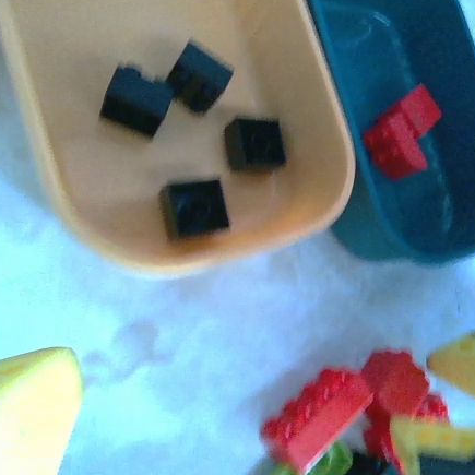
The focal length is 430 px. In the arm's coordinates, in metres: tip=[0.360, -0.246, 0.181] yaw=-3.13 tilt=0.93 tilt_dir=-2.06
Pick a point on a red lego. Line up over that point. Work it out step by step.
Red lego: at (312, 420)
Where the gripper would land: (126, 365)
Error right in the picture ≈ 0.097 m
Error up in the picture ≈ -0.029 m
Picture right, in the arm's axes = (cos(yaw), sin(yaw)) = (cos(-3.13), sin(-3.13)) = (-1.000, -0.012)
Picture up, in the arm's axes = (-sin(yaw), cos(yaw)) = (0.012, -1.000)
Move = error right × picture right + error up × picture up = 0.097 × (-1.000, -0.012) + (-0.029) × (0.012, -1.000) = (-0.097, 0.028) m
Target = tip + move = (0.360, -0.246) + (-0.097, 0.028) = (0.263, -0.218) m
Length of the move = √((-0.097)² + 0.028²) = 0.101 m
Lined up already (within 0.02 m)? 0.101 ≥ 0.02, so no
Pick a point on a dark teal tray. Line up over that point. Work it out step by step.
Dark teal tray: at (390, 21)
Where the gripper would land: (126, 365)
Error right in the picture ≈ 0.189 m
Error up in the picture ≈ 0.299 m
Picture right, in the arm's axes = (cos(yaw), sin(yaw)) = (cos(-3.13), sin(-3.13)) = (-1.000, -0.012)
Picture up, in the arm's axes = (-sin(yaw), cos(yaw)) = (0.012, -1.000)
Move = error right × picture right + error up × picture up = 0.189 × (-1.000, -0.012) + 0.299 × (0.012, -1.000) = (-0.185, -0.301) m
Target = tip + move = (0.360, -0.246) + (-0.185, -0.301) = (0.175, -0.547) m
Length of the move = √((-0.185)² + (-0.301)²) = 0.353 m
Lined up already (within 0.02 m)? 0.353 ≥ 0.02, so no
